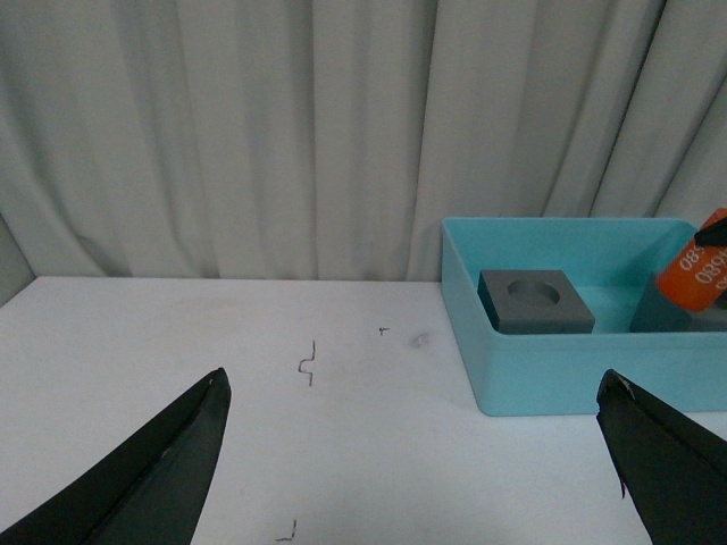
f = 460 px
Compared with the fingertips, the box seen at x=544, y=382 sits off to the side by 5.9 inches right.
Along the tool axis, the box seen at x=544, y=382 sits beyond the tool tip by 8.6 inches.
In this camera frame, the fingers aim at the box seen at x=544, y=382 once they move down.
